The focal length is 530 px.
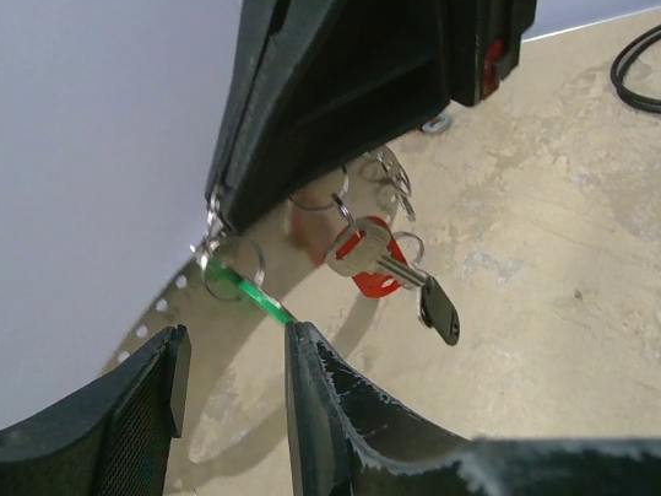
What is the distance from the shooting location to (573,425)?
39.1 centimetres

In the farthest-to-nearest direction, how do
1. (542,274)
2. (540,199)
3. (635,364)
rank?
(540,199) → (542,274) → (635,364)

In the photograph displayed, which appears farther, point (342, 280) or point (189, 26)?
point (189, 26)

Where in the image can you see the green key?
[253, 292]

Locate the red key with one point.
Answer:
[370,259]

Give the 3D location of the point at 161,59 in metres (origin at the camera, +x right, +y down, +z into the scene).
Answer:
(-0.256, -0.284, 0.765)

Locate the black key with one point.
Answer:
(439, 311)

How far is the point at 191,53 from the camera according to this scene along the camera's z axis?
810 mm

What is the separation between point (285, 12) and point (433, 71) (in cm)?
5.0

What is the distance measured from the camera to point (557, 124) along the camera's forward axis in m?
0.58

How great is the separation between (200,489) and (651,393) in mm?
391

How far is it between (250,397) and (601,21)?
0.59m

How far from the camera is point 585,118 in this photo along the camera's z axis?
0.57m

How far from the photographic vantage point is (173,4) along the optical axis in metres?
0.78

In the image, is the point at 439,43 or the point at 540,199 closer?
the point at 439,43

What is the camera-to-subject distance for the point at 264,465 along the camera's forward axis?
1.602 feet

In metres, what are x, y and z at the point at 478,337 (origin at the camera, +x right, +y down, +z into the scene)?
(0.124, 0.076, 0.469)

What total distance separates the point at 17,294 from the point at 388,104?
1.985 feet

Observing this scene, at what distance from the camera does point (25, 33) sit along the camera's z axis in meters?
0.61

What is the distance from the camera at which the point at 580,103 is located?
581mm
